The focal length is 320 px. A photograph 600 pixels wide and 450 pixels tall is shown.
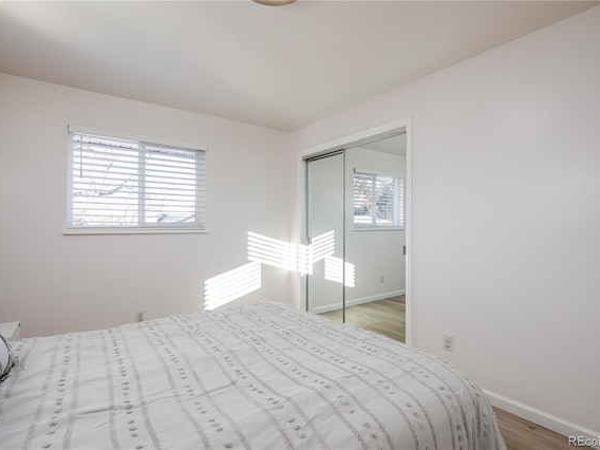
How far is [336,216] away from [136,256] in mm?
2179

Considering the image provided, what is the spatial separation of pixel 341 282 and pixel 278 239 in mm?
1015

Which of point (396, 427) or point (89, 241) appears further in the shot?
point (89, 241)

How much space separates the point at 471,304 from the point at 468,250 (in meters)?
0.40

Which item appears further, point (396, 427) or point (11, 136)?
point (11, 136)

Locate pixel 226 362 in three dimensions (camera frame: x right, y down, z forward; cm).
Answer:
(-31, 58, 135)

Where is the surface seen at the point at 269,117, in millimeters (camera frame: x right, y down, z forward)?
(-349, -1241, 3712)

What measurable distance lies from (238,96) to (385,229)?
198 cm

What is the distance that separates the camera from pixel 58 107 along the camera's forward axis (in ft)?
9.29

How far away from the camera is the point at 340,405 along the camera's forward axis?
102 centimetres

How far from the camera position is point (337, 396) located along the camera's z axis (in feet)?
3.49

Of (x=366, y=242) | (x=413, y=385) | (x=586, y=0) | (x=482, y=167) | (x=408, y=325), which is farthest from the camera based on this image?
(x=366, y=242)

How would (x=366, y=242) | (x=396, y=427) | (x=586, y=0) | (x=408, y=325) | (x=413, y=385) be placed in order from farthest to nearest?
(x=366, y=242) > (x=408, y=325) > (x=586, y=0) > (x=413, y=385) > (x=396, y=427)

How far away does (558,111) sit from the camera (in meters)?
1.98

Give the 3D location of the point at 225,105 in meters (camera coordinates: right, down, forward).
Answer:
(-0.77, -1.24, 3.30)

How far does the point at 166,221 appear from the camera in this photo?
135 inches

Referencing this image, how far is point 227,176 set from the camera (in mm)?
3769

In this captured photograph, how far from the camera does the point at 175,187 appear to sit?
11.4ft

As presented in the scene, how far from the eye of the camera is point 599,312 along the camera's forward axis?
6.00 feet

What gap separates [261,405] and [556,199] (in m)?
2.10

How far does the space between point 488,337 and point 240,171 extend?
117 inches

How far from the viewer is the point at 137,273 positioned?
3.19 m
